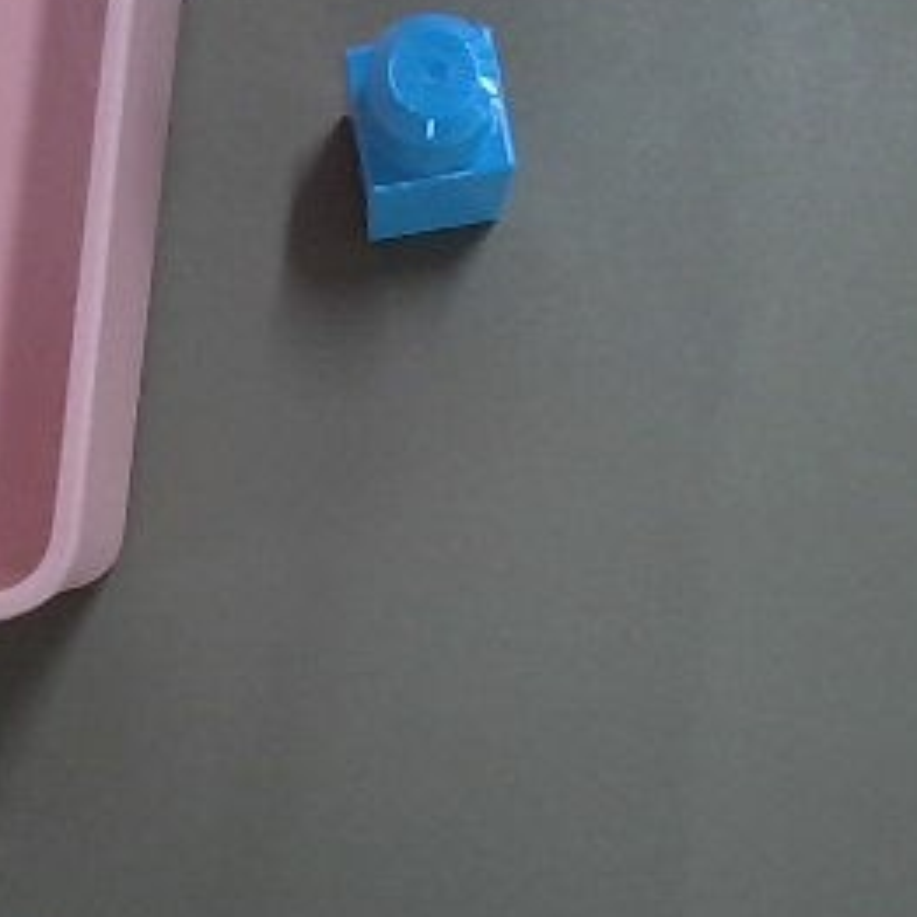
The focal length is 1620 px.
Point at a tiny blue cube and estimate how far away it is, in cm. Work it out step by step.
Position in the image: (428, 113)
Edge pixels: (353, 134), (505, 111)
Span in the image = √((505 - 353)² + (134 - 111)²) = 154 px
True span ≈ 3.1 cm
Depth = focal length · true span / span in the image = 1620 · 3.1 / 154 = 32.6 cm
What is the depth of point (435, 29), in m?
0.32
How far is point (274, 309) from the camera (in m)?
0.36
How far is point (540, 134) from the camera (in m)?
0.37
